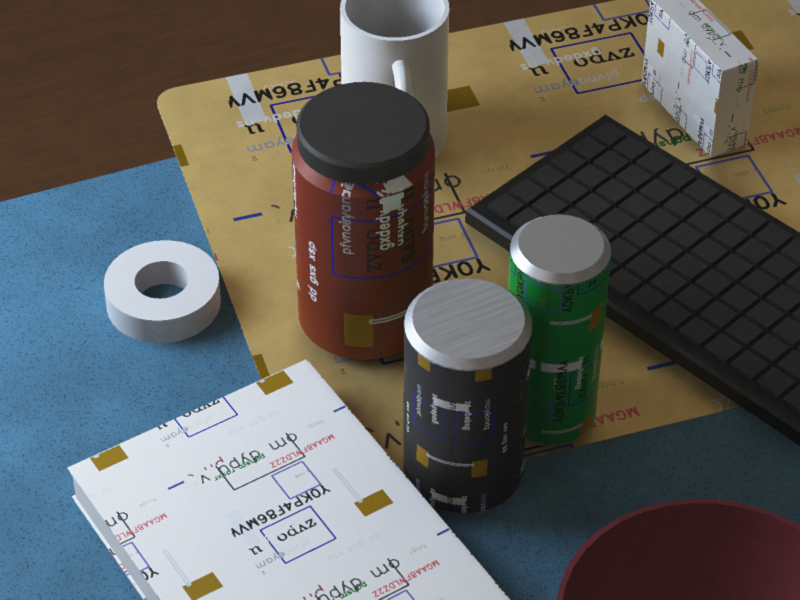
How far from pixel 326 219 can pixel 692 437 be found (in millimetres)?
241

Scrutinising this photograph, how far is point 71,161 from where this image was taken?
2.774 m

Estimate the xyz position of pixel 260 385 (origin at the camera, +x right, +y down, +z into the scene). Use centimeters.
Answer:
(-7.8, 4.8, 123.8)

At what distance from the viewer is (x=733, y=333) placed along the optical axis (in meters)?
1.279

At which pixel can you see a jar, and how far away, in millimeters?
[362,216], 1200 millimeters

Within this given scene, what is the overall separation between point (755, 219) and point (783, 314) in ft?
0.269

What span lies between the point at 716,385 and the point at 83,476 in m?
0.362

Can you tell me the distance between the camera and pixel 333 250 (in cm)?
122.3

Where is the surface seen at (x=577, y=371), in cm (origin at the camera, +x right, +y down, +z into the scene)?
(9.6, 3.9, 119.6)

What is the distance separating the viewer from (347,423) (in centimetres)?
121.8

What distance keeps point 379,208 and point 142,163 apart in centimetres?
160.9

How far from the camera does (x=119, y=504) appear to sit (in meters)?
1.177

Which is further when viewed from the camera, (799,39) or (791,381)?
(799,39)

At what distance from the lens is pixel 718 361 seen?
1.268m

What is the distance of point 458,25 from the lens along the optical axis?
297.2 cm

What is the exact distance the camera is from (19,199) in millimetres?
1387

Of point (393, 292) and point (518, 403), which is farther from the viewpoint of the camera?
point (393, 292)

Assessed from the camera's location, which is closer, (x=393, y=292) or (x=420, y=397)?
(x=420, y=397)
